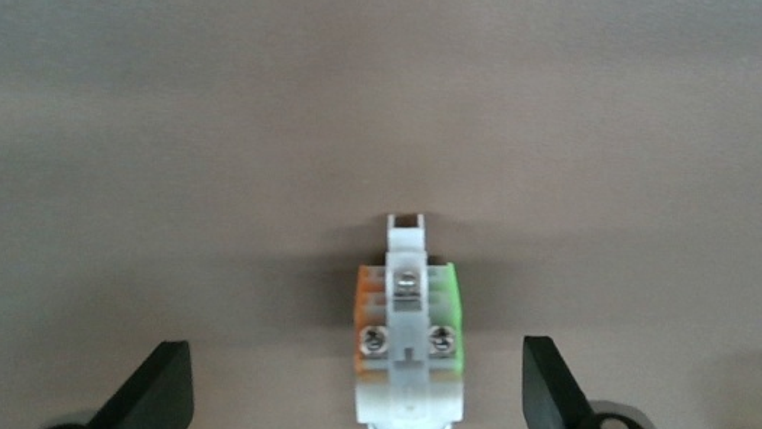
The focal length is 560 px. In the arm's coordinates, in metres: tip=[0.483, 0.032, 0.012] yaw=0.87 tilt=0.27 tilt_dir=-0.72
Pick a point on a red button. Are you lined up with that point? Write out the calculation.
Red button: pixel (407, 357)
Going straight down, the gripper lands at: (360, 351)
Offset right in the picture ≈ 0.014 m
Offset up in the picture ≈ 0.009 m
Picture right, in the arm's axes = (cos(yaw), sin(yaw)) = (cos(0.87), sin(0.87)) = (0.645, 0.764)
Picture up, in the arm's axes = (-sin(yaw), cos(yaw)) = (-0.764, 0.645)
Move = offset right * picture right + offset up * picture up = 0.014 * (0.645, 0.764) + 0.009 * (-0.764, 0.645) = (0.002, 0.017) m
Target = tip + move = (0.483, 0.032) + (0.002, 0.017) = (0.485, 0.049) m
Length of the move = sqrt(0.002^2 + 0.017^2) = 0.017 m
Lined up (within 0.02 m)? 0.017 < 0.02, so yes
